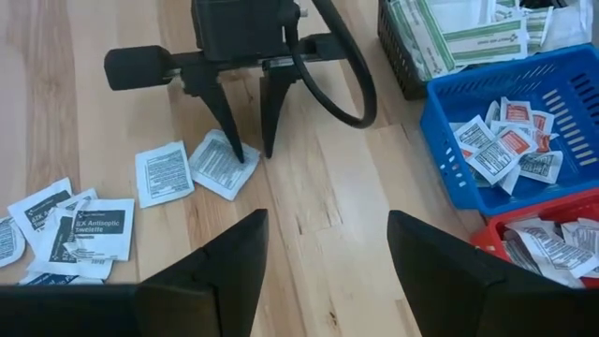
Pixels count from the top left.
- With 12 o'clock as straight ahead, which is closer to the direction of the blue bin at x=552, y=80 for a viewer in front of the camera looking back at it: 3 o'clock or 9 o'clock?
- 9 o'clock
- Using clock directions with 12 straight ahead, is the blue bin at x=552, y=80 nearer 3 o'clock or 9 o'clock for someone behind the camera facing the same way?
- 3 o'clock
